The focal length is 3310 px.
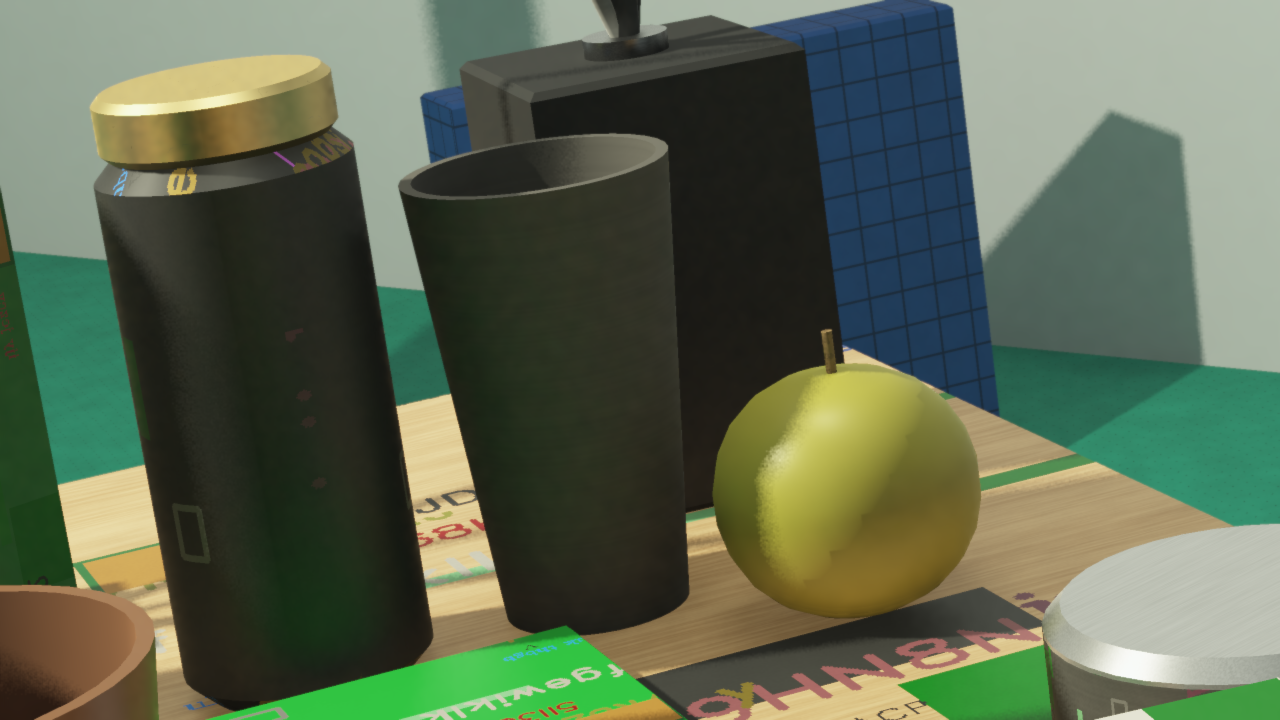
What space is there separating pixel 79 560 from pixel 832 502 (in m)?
0.258

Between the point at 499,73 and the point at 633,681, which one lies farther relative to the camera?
the point at 499,73

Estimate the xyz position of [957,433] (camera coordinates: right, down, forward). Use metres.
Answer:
(0.074, 0.017, 0.770)

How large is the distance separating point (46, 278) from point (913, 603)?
407.0 centimetres

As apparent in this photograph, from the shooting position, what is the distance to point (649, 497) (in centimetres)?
79.3

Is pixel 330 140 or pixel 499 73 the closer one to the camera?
pixel 330 140

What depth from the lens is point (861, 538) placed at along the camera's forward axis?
2.472 ft

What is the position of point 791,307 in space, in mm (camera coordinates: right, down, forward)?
(40, -14, 875)

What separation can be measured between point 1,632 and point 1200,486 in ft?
8.661

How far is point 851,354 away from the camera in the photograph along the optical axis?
1011 mm

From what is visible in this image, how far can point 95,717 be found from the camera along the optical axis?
506 millimetres

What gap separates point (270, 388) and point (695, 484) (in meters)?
0.165

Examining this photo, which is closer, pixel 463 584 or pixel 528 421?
pixel 528 421

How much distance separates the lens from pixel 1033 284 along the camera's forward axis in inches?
143.44

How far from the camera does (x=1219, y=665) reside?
630 millimetres

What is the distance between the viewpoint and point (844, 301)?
311.5cm

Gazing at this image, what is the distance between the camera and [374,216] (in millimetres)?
4377

